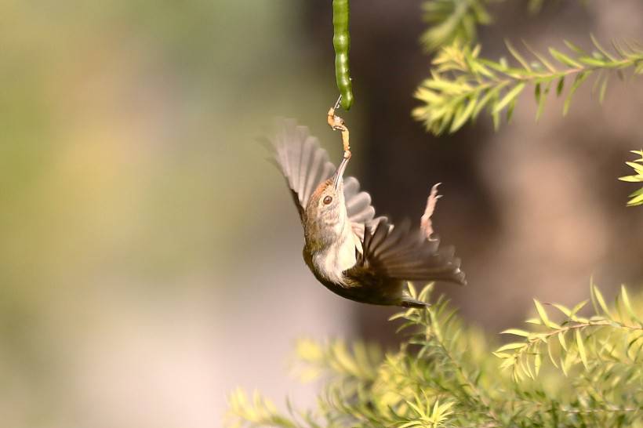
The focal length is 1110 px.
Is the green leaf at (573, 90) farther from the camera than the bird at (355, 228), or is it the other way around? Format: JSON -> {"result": "bird"}
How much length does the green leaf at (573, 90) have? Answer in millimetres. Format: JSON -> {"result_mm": 17}
